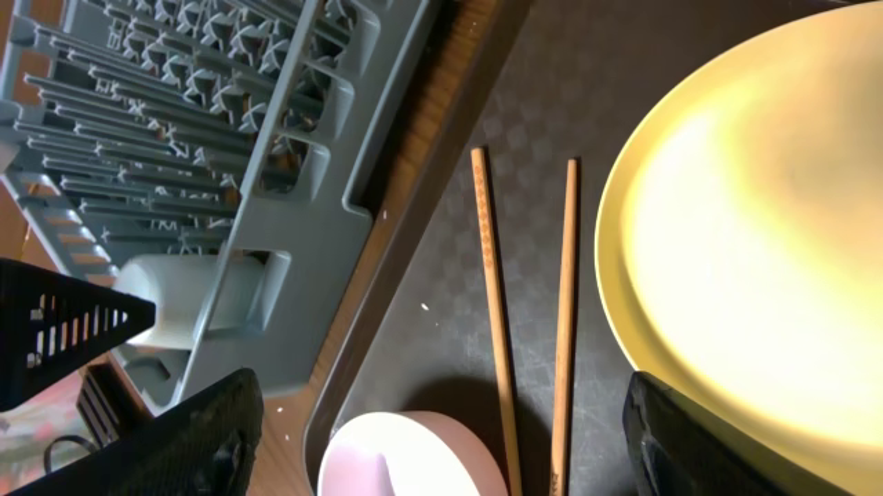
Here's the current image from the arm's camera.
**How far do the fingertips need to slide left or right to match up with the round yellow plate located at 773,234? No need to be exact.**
15 cm right

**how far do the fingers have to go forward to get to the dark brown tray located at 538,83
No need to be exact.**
20 cm

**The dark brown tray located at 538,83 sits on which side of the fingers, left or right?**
right

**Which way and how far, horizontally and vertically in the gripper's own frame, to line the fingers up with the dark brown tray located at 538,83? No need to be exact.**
6 cm right, 5 cm up

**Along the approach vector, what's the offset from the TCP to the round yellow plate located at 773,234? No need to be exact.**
11 cm

